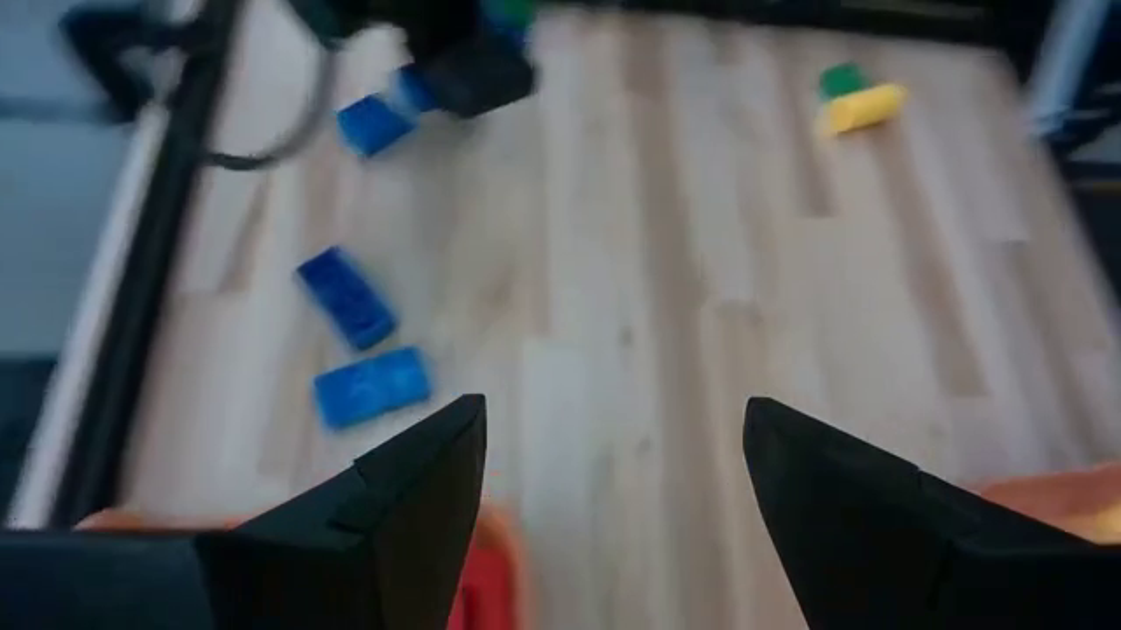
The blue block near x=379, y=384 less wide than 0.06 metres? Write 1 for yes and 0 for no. 1
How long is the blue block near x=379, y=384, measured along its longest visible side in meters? 0.063
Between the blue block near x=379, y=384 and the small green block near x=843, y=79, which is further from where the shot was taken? small green block
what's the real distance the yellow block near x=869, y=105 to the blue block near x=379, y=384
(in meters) 0.457
